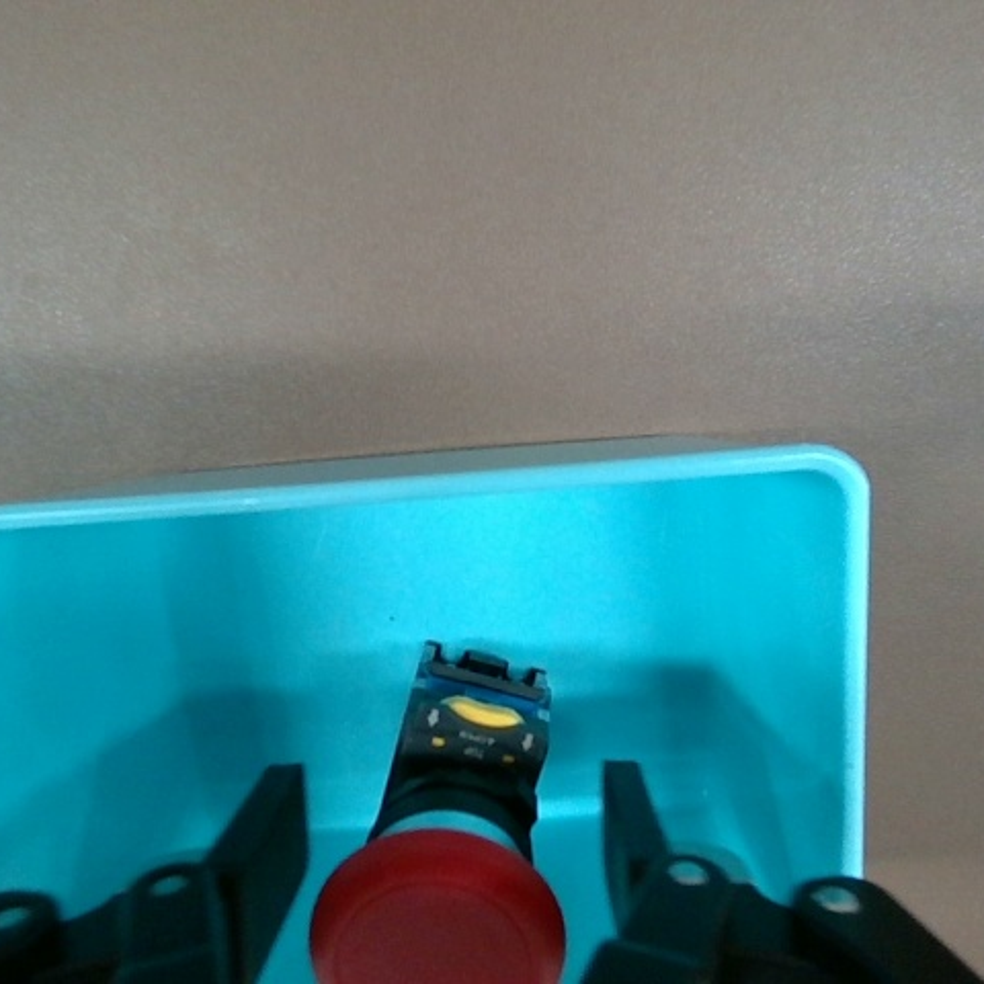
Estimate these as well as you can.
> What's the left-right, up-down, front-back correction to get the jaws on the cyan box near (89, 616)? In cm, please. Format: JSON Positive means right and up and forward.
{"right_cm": -7.2, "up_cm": 4.0, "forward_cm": -0.4}
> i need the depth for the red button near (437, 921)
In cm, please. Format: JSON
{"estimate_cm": 11.1}
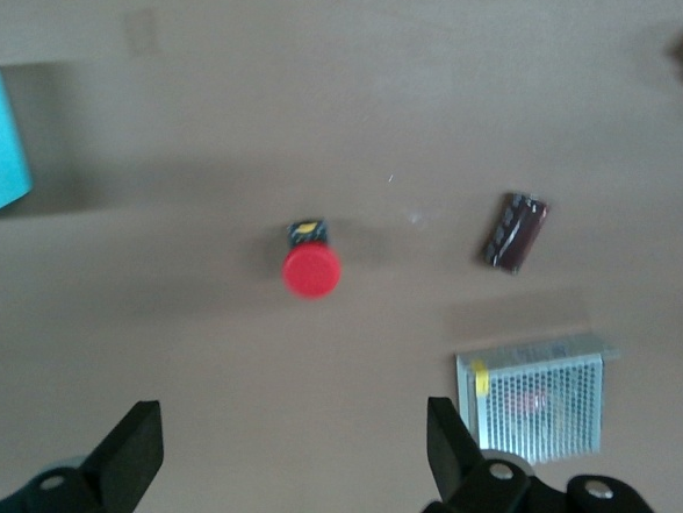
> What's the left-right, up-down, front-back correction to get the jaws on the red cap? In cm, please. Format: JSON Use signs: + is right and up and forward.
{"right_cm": 0.1, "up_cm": 2.9, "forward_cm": 13.7}
